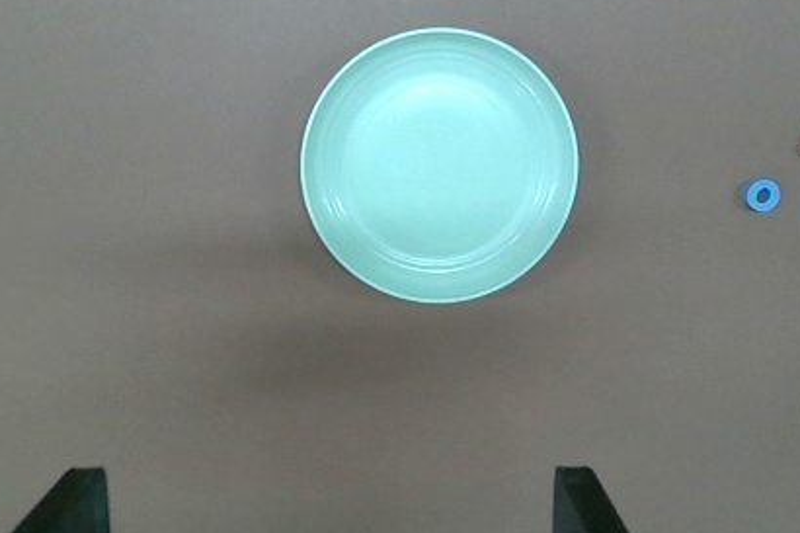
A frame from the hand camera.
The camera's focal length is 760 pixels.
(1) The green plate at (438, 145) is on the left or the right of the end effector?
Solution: Right
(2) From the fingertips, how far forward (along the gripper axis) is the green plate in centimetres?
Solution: 40.0 centimeters
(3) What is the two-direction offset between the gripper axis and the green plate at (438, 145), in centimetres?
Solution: 5.2 centimeters to the right / 6.6 centimeters up
